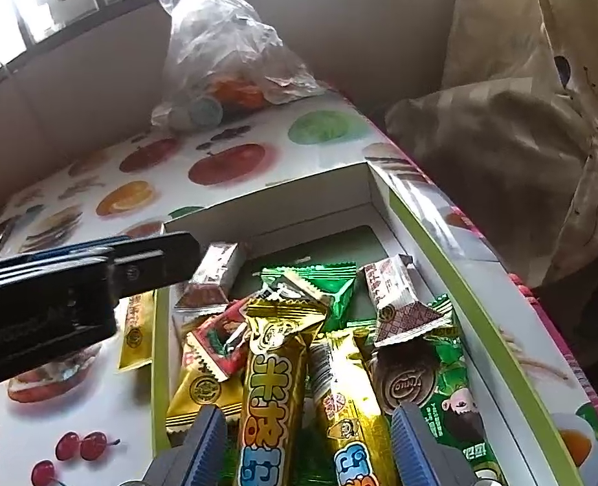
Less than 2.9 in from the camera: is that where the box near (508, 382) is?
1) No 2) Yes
1
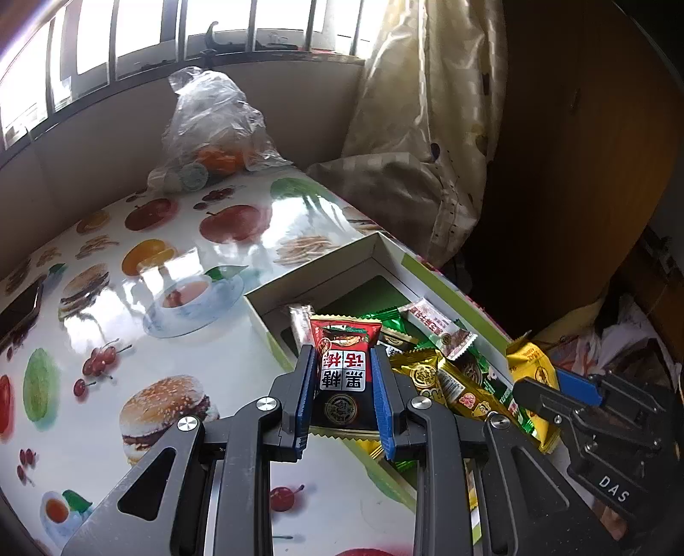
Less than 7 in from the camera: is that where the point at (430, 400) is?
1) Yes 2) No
1
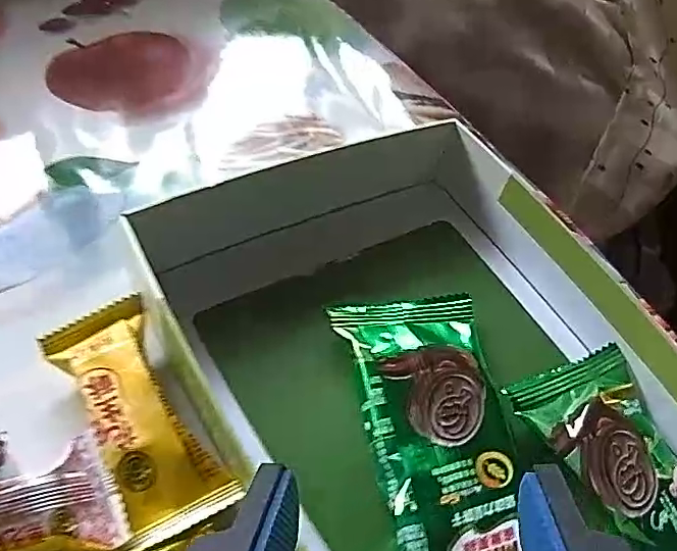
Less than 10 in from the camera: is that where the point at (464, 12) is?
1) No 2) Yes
1
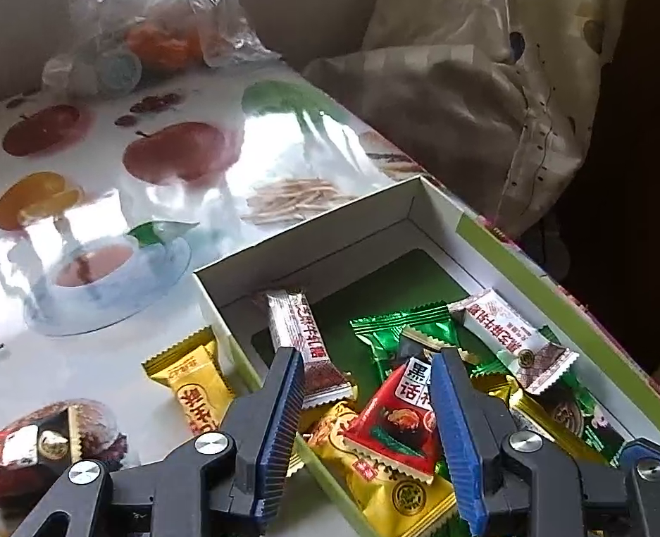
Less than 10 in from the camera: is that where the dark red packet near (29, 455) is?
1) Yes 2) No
1
